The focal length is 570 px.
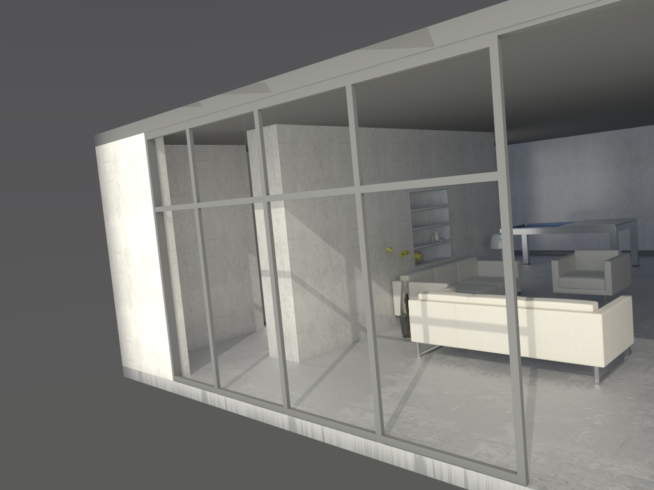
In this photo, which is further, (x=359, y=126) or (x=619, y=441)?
(x=359, y=126)

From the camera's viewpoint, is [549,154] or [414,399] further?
[549,154]

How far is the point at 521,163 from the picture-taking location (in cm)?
1254

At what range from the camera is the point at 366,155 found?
681 cm

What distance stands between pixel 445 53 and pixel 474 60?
1.84 feet

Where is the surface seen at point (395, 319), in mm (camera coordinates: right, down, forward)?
(872, 954, 7197)

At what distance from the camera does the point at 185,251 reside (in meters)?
6.88

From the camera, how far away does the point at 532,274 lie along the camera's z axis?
1011cm

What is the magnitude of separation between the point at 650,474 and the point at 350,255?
12.8ft

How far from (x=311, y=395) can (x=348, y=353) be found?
49.9 inches

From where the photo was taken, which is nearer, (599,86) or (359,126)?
(599,86)

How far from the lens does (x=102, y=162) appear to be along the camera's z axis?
622cm

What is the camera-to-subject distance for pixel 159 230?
18.5ft

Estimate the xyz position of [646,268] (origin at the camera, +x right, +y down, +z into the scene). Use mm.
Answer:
(5441, 408, 9641)

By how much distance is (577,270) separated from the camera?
7859mm

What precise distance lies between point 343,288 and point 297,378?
1.39 metres

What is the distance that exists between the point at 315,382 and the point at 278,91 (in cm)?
268

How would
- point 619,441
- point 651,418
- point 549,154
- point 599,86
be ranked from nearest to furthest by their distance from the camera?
1. point 619,441
2. point 651,418
3. point 599,86
4. point 549,154

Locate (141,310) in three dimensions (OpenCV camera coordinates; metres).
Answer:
(-1.97, 0.70, 6.03)

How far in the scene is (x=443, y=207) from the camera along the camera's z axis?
801 centimetres

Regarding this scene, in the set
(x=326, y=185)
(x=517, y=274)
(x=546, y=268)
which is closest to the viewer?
(x=326, y=185)

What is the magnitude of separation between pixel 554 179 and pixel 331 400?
916cm

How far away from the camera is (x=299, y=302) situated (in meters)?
5.99
